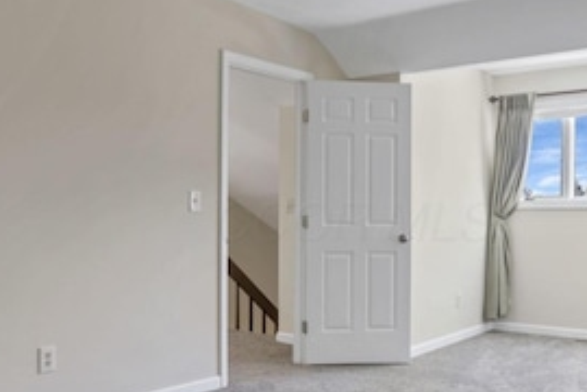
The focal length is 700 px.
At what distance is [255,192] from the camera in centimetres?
734

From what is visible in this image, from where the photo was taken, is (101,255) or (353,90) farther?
(353,90)

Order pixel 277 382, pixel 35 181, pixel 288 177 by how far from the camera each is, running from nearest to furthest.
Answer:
pixel 35 181 < pixel 277 382 < pixel 288 177

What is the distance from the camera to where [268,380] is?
4588 mm

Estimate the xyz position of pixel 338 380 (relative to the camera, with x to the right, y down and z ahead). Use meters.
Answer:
(0.30, 1.21, 4.57)

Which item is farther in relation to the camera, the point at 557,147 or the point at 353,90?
the point at 557,147

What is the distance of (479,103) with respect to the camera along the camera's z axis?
21.2 ft

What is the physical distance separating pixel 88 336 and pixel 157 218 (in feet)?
2.47

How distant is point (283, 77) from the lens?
5.02 meters

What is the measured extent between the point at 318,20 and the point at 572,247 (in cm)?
315

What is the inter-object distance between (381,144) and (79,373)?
103 inches

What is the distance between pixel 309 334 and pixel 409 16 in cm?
233

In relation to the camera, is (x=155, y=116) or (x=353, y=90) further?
(x=353, y=90)

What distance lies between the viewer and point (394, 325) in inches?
199

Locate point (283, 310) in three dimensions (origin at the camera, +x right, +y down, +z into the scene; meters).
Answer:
(-0.07, 0.99, 6.04)

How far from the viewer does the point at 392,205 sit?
16.8 ft

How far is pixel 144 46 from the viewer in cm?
403

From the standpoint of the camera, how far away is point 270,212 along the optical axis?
756cm

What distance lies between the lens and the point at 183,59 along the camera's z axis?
4.24m

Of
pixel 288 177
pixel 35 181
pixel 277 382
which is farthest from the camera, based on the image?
pixel 288 177

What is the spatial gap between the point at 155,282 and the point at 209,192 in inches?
25.9

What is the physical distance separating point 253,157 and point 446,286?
2228 mm

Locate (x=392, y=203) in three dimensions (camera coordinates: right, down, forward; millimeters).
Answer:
(740, 60, 5124)
